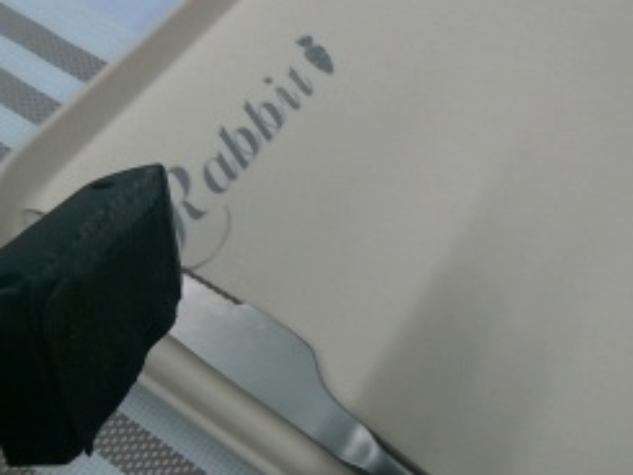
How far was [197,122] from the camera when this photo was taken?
19.6 cm

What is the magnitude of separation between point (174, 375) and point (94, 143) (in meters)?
0.08

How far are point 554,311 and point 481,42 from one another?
0.11m

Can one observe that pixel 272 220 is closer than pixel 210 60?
Yes

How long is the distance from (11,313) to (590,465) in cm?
14.5

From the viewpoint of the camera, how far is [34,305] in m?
0.07

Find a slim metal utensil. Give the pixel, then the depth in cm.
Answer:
(313, 401), 15.6 cm

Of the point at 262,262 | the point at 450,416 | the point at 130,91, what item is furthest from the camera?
the point at 130,91

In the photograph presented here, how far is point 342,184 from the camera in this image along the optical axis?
18.6 cm

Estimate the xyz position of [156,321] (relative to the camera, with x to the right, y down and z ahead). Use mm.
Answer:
(-25, 13, 92)

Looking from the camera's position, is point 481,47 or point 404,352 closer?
point 404,352

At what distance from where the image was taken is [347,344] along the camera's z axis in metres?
0.16

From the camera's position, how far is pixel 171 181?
188 mm

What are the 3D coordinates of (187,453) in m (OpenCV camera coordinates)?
(-0.034, 0.058, 0.158)

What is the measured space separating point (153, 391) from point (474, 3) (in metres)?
0.19

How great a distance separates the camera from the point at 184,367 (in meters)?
0.16

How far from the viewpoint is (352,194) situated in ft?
0.60

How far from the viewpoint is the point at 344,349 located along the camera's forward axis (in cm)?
16.2
